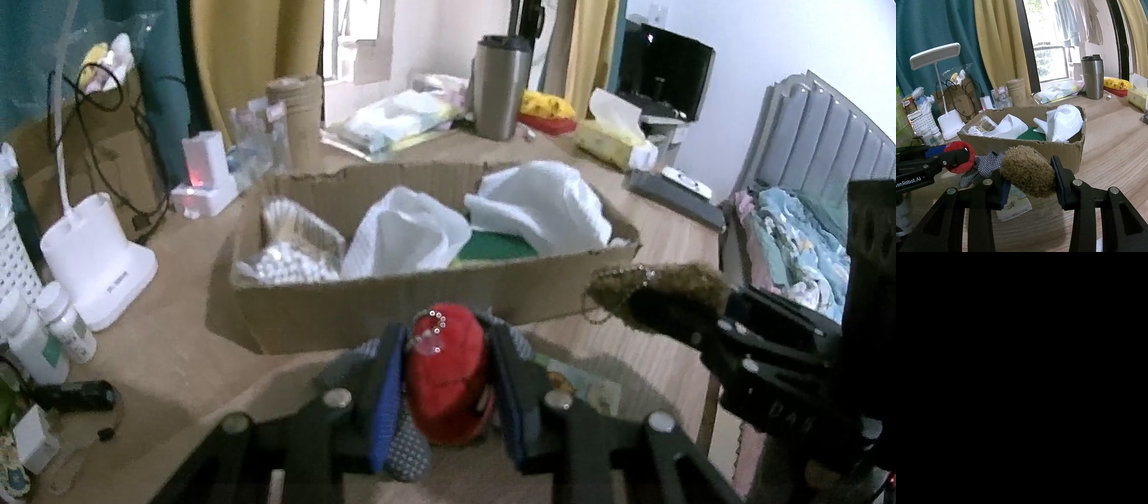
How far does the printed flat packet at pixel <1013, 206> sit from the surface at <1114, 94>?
approx. 545 millimeters
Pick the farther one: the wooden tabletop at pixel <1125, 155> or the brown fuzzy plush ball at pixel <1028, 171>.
the wooden tabletop
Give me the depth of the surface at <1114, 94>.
approx. 416 millimeters
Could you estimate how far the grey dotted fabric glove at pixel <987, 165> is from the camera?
approx. 209 millimeters
